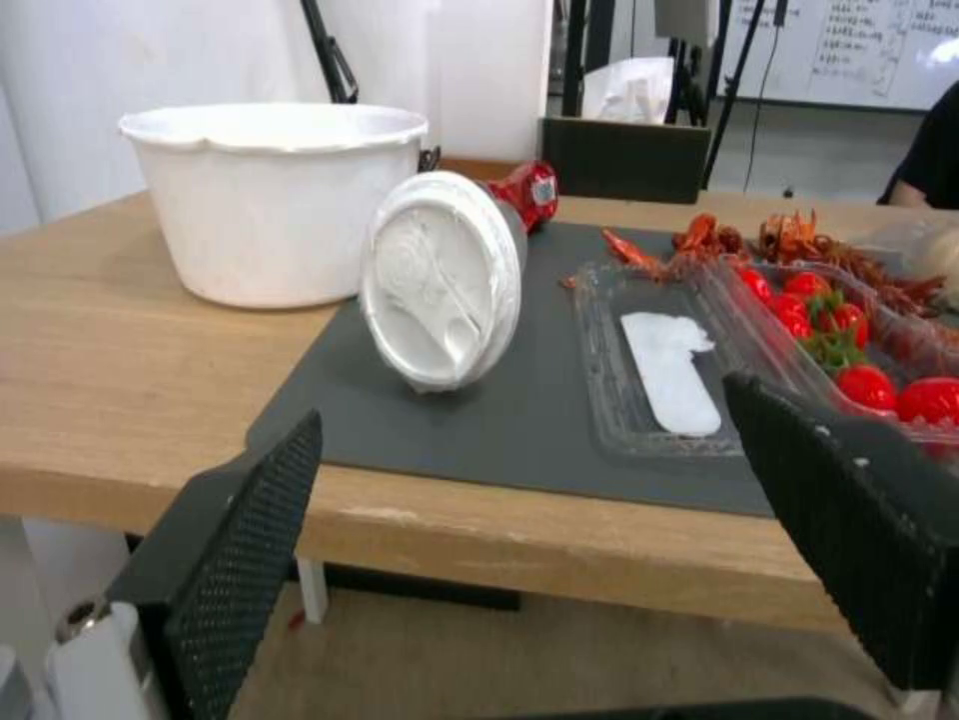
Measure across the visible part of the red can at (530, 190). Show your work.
Actual size ≈ 5.8 cm
Opposite edges: (513, 171), (553, 215)
Size in the image = √((553 - 513)² + (215 - 171)²) = 59 px
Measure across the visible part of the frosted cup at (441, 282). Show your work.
Actual size ≈ 8.4 cm
Opposite edges: (361, 273), (521, 291)
Size in the image = √((521 - 361)² + (291 - 273)²) = 161 px
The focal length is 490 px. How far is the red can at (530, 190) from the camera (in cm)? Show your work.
Depth = focal length · actual size / size in the image = 490 · 5.8 / 59 = 48.2 cm
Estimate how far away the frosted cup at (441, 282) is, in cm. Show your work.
Depth = focal length · actual size / size in the image = 490 · 8.4 / 161 = 25.6 cm
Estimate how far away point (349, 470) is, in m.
0.23
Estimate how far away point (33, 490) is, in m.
0.24
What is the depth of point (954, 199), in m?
1.43
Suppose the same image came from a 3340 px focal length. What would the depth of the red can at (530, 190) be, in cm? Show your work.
Depth = focal length · actual size / size in the image = 3340 · 5.8 / 59 = 328.3 cm
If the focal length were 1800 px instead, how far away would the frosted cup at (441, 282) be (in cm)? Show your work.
Depth = focal length · actual size / size in the image = 1800 · 8.4 / 161 = 93.9 cm
